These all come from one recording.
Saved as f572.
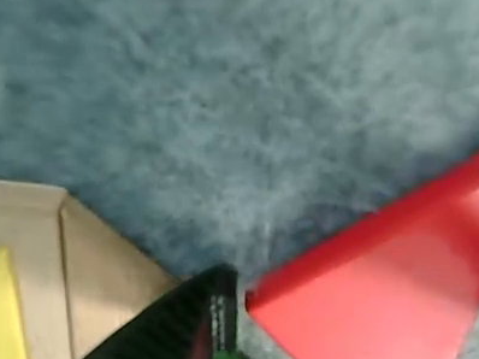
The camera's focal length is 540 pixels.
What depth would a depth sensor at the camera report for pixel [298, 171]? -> About 10.5 cm from the camera.
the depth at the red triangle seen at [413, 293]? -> The depth is 10.9 cm.
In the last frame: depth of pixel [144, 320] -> Maybe 9.9 cm.
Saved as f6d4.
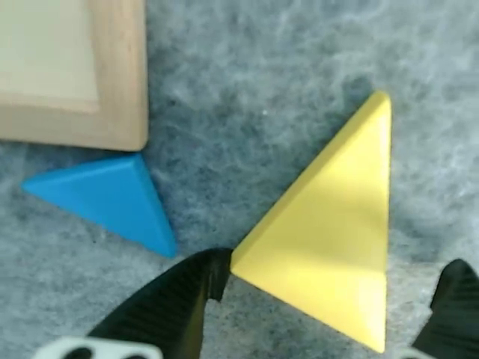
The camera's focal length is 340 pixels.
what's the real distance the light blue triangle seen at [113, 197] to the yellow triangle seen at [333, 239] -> Just about 6.5 cm.
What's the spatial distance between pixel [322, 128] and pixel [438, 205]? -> Best guess: 4.8 cm.
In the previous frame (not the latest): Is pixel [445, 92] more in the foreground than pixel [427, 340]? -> Yes.
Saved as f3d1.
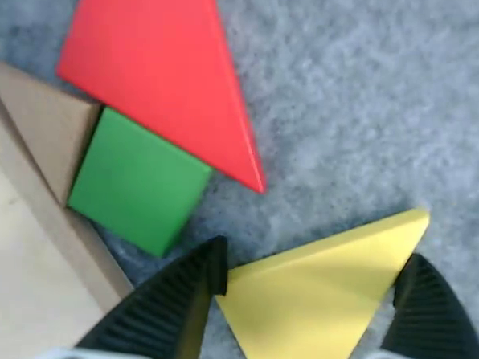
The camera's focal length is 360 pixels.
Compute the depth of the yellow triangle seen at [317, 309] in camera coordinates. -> Estimated at 11.1 cm.
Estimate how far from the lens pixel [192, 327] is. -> About 9.0 cm from the camera.
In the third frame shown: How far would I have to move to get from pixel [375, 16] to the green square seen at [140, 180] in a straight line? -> I'd say 7.7 cm.
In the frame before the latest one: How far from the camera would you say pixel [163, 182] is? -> Roughly 10.0 cm from the viewpoint.
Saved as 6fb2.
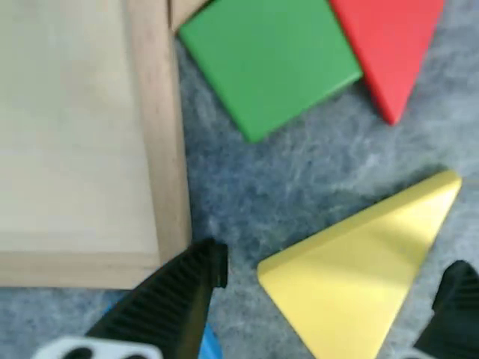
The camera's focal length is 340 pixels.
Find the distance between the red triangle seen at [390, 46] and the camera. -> That's 8.4 cm.
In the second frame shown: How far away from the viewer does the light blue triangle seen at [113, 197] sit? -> About 9.5 cm.
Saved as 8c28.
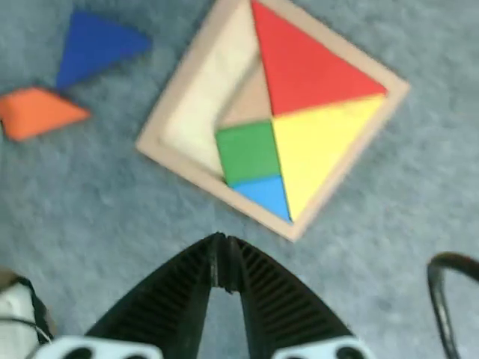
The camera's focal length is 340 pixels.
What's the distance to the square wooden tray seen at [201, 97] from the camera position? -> Roughly 20.7 cm from the viewpoint.
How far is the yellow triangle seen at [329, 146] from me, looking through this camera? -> Its depth is about 20.8 cm.
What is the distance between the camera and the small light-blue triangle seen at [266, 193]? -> The camera is 21.7 cm from the small light-blue triangle seen at [266, 193].
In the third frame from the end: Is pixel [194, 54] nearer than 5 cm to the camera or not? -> No.
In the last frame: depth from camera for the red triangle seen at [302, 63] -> Roughly 19.5 cm from the viewpoint.
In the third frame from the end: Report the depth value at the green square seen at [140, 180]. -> I'd say 10.6 cm.
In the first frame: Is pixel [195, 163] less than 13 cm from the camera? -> Yes.
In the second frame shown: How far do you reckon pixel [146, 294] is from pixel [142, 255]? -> Somewhere around 2.7 cm.
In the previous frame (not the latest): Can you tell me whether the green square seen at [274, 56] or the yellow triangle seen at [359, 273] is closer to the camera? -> It's the green square.
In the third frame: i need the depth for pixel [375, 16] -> 9.0 cm.
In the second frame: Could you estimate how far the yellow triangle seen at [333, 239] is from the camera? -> Estimated at 10.1 cm.
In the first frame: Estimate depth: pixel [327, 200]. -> That's 10.8 cm.
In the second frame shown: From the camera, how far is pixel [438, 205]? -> Looks like 10.7 cm.
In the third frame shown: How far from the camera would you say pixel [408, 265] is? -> Close to 10.2 cm.
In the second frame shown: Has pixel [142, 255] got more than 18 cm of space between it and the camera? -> No.
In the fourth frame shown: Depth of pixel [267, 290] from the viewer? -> Around 11.0 cm.
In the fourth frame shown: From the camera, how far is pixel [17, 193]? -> The depth is 10.9 cm.
